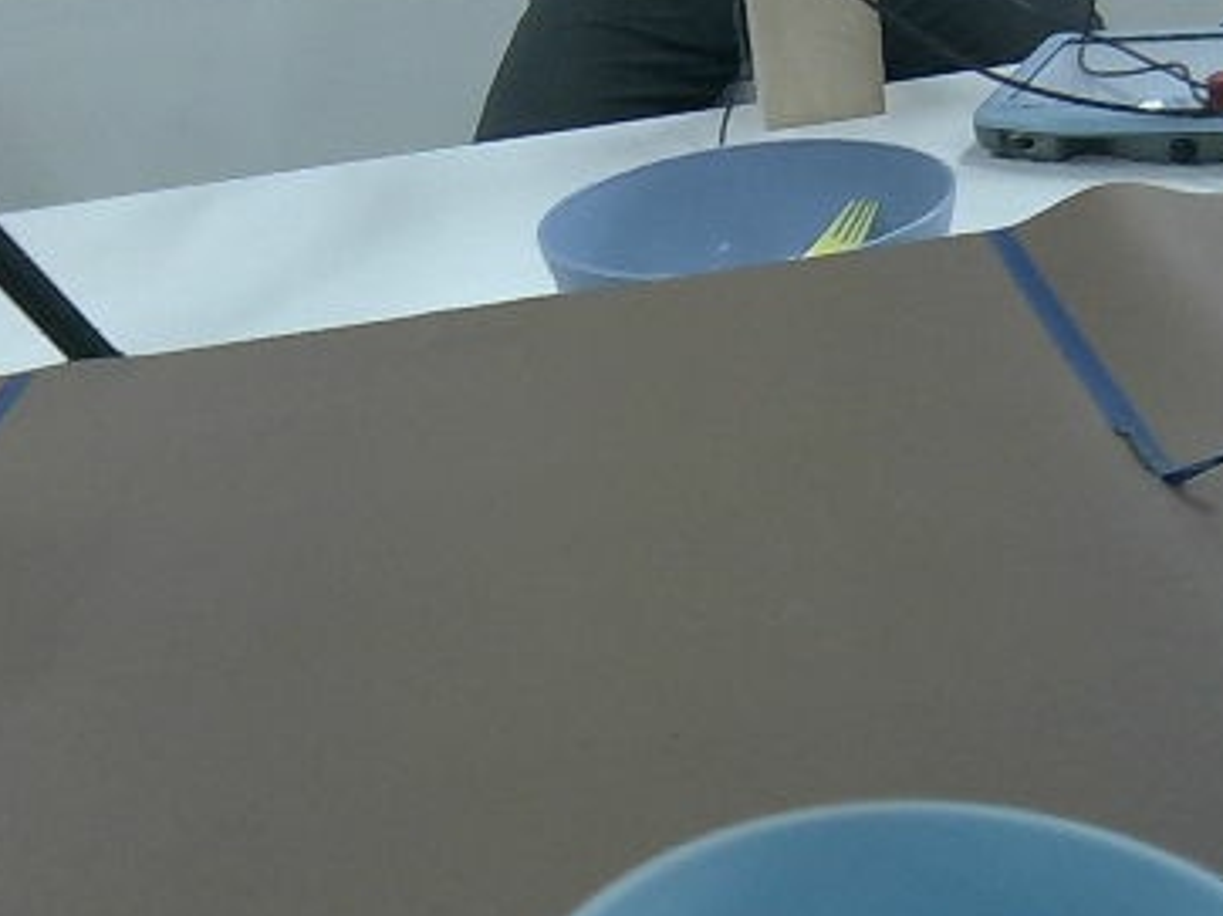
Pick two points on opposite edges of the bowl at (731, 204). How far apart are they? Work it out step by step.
Real size ≈ 19.7 cm
Edge pixels: (537, 237), (951, 173)
Size in the image = √((951 − 537)² + (237 − 173)²) = 419 px
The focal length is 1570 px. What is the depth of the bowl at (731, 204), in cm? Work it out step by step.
Distance = focal length × real size / size in the image = 1570 × 19.7 / 419 = 73.8 cm
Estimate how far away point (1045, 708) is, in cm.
36.8
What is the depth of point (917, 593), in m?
0.417
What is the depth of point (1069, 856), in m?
0.179
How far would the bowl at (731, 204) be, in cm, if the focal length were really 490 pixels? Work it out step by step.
Distance = focal length × real size / size in the image = 490 × 19.7 / 419 = 23.0 cm
